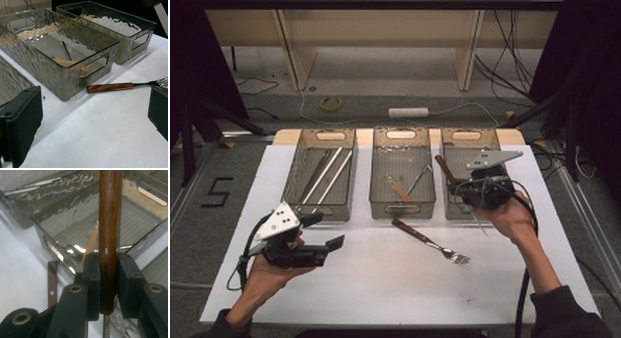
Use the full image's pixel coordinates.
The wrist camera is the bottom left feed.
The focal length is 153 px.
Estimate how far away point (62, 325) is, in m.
0.05
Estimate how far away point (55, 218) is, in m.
0.29
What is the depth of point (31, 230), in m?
0.33
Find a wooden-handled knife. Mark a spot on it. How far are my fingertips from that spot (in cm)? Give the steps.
Where the fingertips would meet: pixel (105, 263), depth: about 11.2 cm
Wooden-handled knife: pixel (110, 222), depth: about 8.1 cm
Forward = object depth - fingertip depth = 8.1 - 11.2 = -3.1 cm
Right of the fingertips: about 0.0 cm
Down from the fingertips: about -2.3 cm
Total distance = sqrt(forward^2 + right^2 + down^2) = sqrt((-3.1)^2 + 0.0^2 + (-2.3)^2) = 3.9 cm
